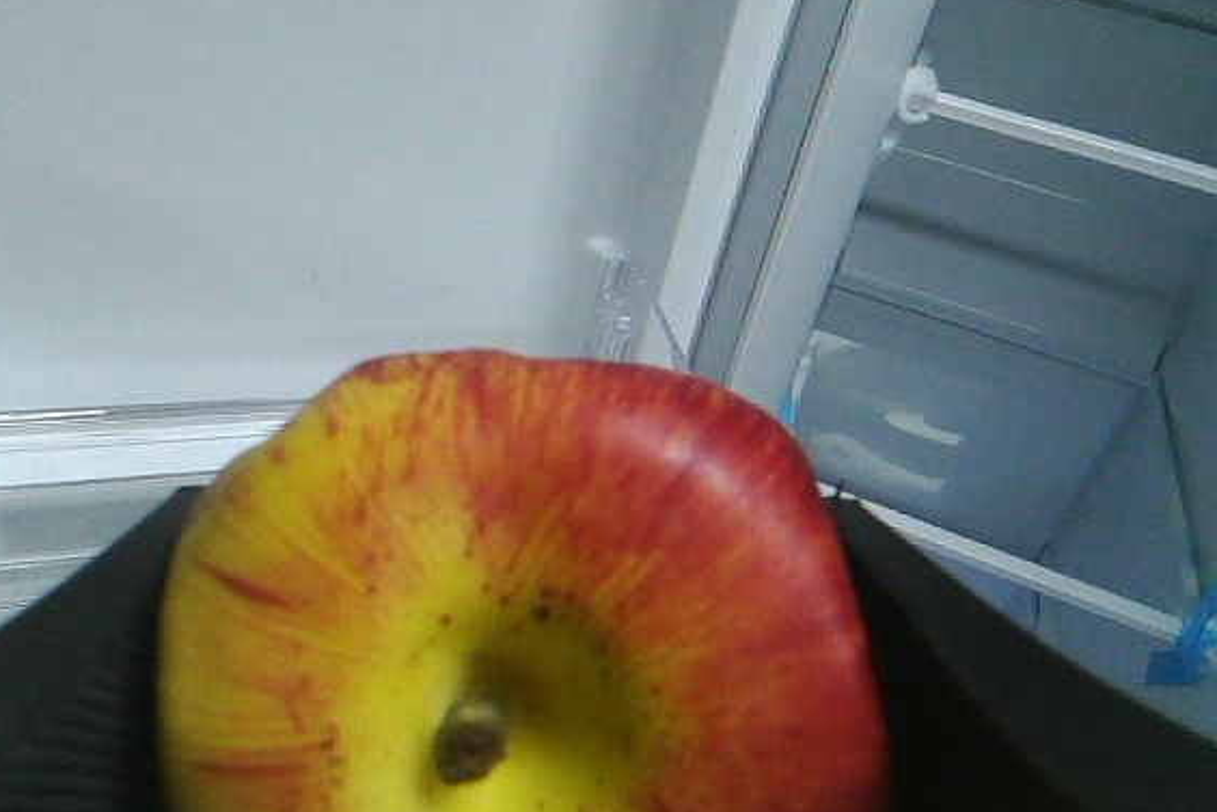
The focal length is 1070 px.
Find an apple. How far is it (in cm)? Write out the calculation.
Position in the image: (510, 605)
Endpoints: (165, 603), (855, 603)
Apparent size = 855 − 165 = 690 px
True size ≈ 5.7 cm
Distance from the camera = focal length × true size ÷ apparent size = 1070 × 5.7 ÷ 690 = 8.8 cm
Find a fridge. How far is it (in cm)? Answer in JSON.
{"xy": [821, 115], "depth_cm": 39.7}
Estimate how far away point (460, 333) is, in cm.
46.2
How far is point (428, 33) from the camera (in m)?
0.377
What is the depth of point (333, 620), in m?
0.086
